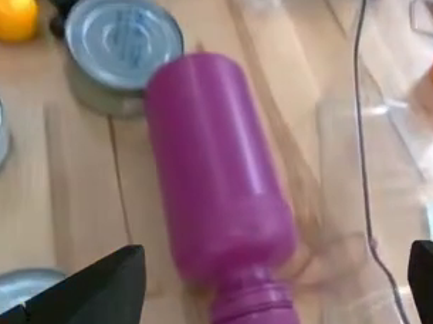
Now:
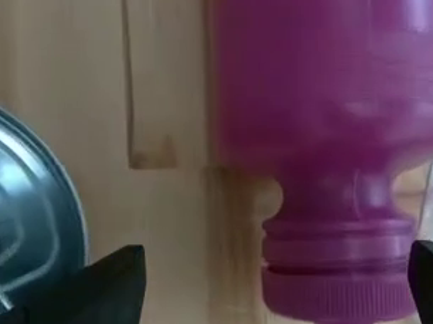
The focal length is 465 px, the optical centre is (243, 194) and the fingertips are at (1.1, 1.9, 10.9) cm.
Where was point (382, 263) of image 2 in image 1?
[268, 305]
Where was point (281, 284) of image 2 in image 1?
out of view
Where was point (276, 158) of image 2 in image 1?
[203, 269]
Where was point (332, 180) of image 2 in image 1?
[236, 271]
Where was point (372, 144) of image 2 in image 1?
[249, 248]
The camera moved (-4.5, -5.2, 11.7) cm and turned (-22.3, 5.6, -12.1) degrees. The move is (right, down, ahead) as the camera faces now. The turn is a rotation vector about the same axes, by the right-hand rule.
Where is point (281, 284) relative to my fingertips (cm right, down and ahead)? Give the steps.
Match in image 1: out of view, so can't triangulate
Estimated depth ≈ 13.2 cm
Right of the camera = (x - centre x) · depth / focal length = (281 - 243) · 13.2 / 465 = 1.1 cm
Down from the camera = (y - centre y) · depth / focal length = (284 - 194) · 13.2 / 465 = 2.6 cm
From the fingertips = (right, down, depth) - fingertips = (1.1, 2.6, 13.2) - (1.1, 1.9, 10.9) = (0.0, 0.7, 2.3) cm
Between the fingers? no
